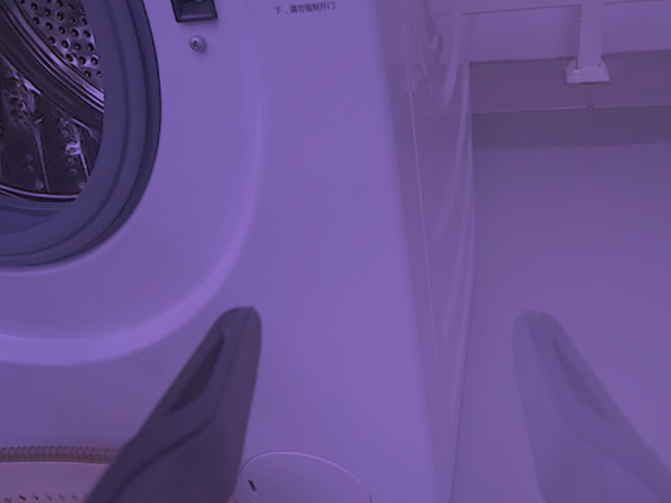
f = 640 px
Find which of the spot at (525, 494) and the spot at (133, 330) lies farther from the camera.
the spot at (525, 494)
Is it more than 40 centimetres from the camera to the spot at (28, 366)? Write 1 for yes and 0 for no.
1
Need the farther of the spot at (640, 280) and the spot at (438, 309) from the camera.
the spot at (640, 280)
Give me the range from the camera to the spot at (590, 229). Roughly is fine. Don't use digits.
eighty-five centimetres
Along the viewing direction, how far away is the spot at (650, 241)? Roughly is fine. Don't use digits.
eighty-two centimetres
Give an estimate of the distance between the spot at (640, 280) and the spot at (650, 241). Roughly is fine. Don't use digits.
eight centimetres
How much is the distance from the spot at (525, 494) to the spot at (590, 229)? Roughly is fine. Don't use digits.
forty-two centimetres
